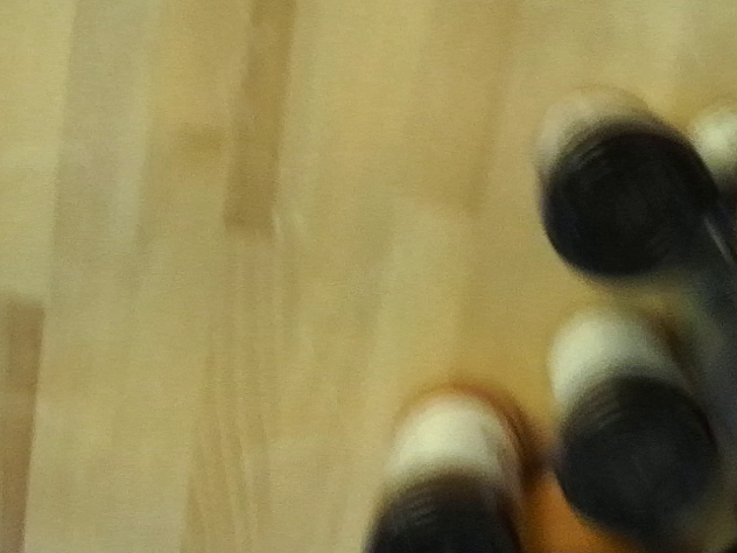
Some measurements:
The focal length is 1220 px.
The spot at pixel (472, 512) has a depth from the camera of 332mm.
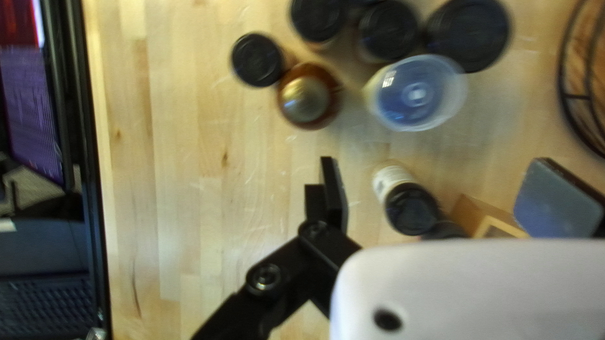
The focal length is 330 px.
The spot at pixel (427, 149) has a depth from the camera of 377mm.
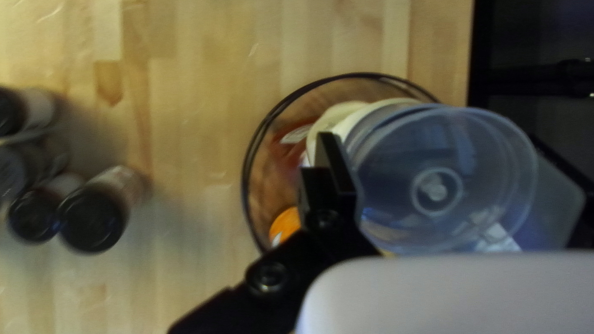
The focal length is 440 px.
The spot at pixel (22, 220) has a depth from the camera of 345mm.
